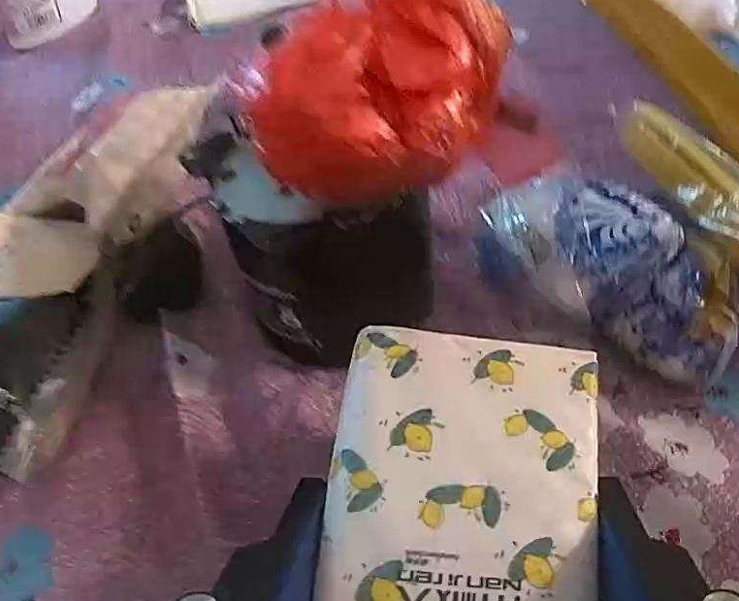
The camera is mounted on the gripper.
* **shallower of the white tissue pack at column 463, row 497 and the purple flowered tablecloth at column 75, row 555:** white tissue pack
* **straight-line distance the point at column 48, row 592 to the white tissue pack at column 463, row 497 (inches):** 5
* **camera-to-red plastic bag at column 385, row 99 distance (inches):** 5
* **dist the point at column 43, row 379 to the red plastic bag at column 385, row 99 (inches):** 4
